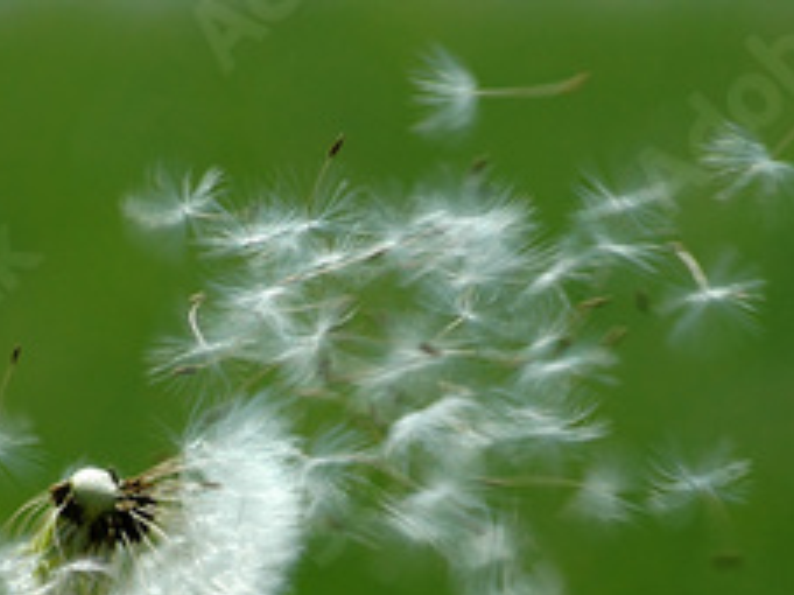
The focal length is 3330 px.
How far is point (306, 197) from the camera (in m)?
0.297
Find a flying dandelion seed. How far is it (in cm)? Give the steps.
Position in the image: (466, 92)
Edges: (417, 96), (585, 78)
Size in the image = √((585 − 417)² + (96 − 78)²) = 169 px
Real size ≈ 1.6 cm
Distance from the camera = focal length × real size / size in the image = 3330 × 1.6 / 169 = 31.5 cm
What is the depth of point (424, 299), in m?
0.287
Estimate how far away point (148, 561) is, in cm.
27.2
